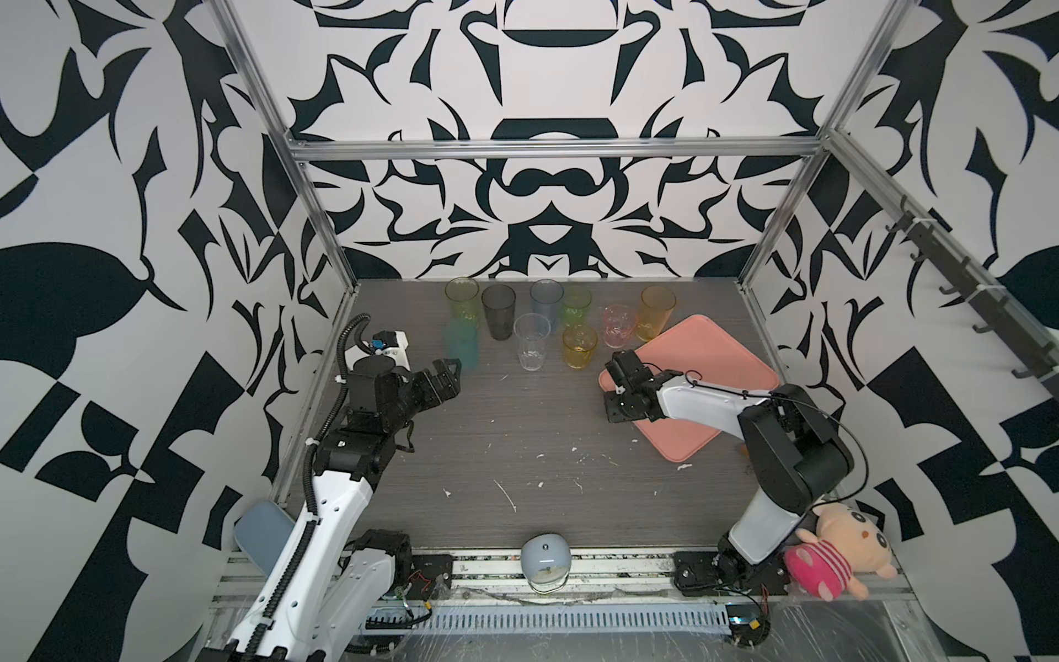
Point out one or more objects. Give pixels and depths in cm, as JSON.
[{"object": "green short glass", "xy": [576, 300], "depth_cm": 107.4}, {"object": "yellow short glass", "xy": [578, 341], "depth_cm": 104.6}]
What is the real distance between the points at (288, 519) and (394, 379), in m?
0.455
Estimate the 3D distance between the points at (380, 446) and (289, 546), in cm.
14.1
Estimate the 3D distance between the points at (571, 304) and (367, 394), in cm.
62.7
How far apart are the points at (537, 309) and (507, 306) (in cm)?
8.3
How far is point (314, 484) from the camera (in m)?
0.499
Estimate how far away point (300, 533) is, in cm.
45.6
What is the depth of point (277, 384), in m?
0.954
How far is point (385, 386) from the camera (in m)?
0.576
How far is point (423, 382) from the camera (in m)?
0.678
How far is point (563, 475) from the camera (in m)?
0.880
